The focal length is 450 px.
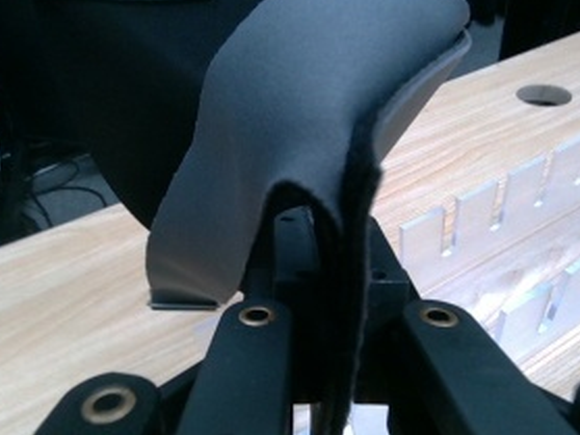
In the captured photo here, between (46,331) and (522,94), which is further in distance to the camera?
(522,94)

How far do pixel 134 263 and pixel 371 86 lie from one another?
0.290 metres

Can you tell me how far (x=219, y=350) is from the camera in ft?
0.213

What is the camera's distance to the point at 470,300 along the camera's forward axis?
27.1 centimetres

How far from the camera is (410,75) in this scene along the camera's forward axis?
7.8 cm

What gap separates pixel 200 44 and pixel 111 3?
31 millimetres

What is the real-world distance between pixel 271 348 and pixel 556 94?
1.614 ft

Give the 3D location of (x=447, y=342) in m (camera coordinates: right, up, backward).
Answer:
(0.024, -0.019, -0.068)

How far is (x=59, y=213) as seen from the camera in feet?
4.604

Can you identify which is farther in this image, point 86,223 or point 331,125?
point 86,223

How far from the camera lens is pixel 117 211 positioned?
1.241 ft

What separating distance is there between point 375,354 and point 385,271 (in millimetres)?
15

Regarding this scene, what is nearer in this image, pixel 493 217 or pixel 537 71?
pixel 493 217

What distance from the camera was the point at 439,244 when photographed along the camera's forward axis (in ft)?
0.842

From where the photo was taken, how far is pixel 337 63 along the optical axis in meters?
0.075

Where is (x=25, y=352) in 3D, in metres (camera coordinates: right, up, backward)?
(-0.165, -0.085, -0.275)

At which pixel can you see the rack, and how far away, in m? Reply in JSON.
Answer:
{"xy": [554, 229], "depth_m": 0.307}

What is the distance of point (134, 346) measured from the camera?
0.272 metres
